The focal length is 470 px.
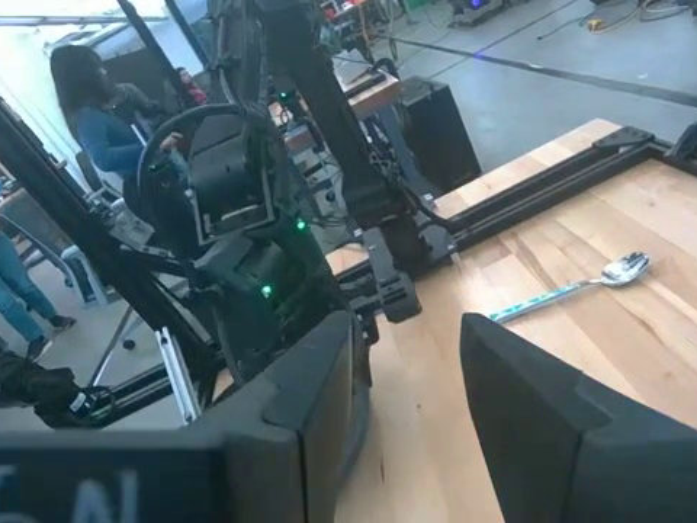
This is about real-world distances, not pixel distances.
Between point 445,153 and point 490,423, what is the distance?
271.5 cm

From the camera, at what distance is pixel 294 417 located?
6.2 cm

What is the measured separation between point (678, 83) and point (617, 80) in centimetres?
44.0

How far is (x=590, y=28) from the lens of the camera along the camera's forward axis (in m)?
3.986

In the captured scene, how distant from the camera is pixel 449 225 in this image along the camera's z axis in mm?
712

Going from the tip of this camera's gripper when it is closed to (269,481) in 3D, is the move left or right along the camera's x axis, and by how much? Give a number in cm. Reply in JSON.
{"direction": "left", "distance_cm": 2.3}

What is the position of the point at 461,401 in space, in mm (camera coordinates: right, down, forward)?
(115, 143, 477)

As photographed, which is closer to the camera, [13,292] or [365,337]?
[365,337]

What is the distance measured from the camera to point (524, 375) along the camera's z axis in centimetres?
7.4

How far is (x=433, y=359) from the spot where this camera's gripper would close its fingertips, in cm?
45.3

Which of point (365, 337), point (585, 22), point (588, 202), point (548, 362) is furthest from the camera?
point (585, 22)

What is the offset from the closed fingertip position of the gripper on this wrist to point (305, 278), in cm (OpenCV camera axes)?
(-5.0, -0.4, 28.2)

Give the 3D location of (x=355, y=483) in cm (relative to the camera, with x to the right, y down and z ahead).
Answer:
(0.7, 21.7, 46.2)

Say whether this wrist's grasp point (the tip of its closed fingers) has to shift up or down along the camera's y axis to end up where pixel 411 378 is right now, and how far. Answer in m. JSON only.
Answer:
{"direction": "down", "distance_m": 0.115}

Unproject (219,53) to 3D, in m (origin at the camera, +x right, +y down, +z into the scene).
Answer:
(-0.114, -0.186, 0.423)

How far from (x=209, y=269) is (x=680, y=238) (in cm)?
50.0

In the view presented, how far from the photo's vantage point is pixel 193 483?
0.034m

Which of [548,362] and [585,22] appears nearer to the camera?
[548,362]

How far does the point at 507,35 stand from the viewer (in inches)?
195.24

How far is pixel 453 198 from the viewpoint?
0.827m

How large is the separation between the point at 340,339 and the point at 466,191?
30.54 inches

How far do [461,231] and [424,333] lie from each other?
19.7 centimetres

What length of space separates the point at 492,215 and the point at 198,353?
0.491 metres

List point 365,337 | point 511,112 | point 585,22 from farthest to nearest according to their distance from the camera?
point 585,22 > point 511,112 > point 365,337

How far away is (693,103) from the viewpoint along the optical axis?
7.525 feet

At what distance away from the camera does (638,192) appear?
60.5 cm

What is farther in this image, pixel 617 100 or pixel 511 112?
pixel 511 112
